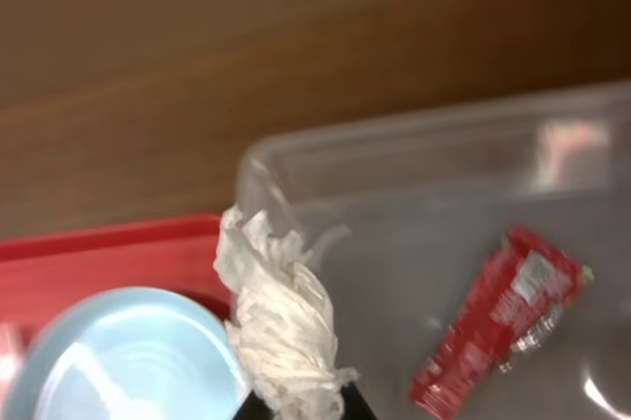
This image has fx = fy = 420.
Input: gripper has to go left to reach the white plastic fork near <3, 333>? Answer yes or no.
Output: yes
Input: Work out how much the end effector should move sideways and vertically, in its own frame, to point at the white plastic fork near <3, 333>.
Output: left: 234 millimeters / down: 134 millimeters
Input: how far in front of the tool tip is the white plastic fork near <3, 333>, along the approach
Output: approximately 188 millimeters
